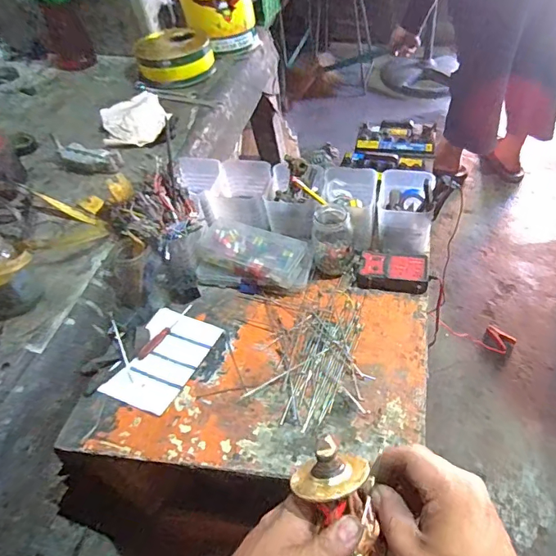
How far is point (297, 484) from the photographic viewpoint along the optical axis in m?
0.385

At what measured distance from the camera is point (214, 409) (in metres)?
0.603

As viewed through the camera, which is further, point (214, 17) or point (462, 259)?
point (462, 259)

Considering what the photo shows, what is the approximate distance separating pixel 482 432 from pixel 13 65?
4.445 ft

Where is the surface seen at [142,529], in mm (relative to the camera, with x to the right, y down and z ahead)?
(-206, 404, 800)

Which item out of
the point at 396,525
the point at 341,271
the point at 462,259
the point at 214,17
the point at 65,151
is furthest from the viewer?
the point at 462,259

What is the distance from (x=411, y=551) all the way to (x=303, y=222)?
0.501m

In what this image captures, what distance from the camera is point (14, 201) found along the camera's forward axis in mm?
800

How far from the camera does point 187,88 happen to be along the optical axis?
1028 millimetres

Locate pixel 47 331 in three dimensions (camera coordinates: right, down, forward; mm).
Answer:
(-277, 65, 631)

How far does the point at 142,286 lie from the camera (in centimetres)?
69.3

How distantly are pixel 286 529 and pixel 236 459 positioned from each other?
0.647 ft

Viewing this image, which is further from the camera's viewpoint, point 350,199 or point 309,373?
point 350,199

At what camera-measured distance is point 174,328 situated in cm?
69.1

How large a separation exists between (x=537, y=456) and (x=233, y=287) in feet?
2.473

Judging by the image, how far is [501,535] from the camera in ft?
0.998

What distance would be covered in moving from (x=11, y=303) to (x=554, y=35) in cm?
143.2

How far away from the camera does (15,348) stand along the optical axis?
1.963 feet

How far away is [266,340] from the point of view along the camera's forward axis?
655mm

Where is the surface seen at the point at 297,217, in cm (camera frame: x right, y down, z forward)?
(3.8, -9.7, 72.5)

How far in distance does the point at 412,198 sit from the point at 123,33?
2.703ft

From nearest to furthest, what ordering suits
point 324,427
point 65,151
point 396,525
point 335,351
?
1. point 396,525
2. point 324,427
3. point 335,351
4. point 65,151
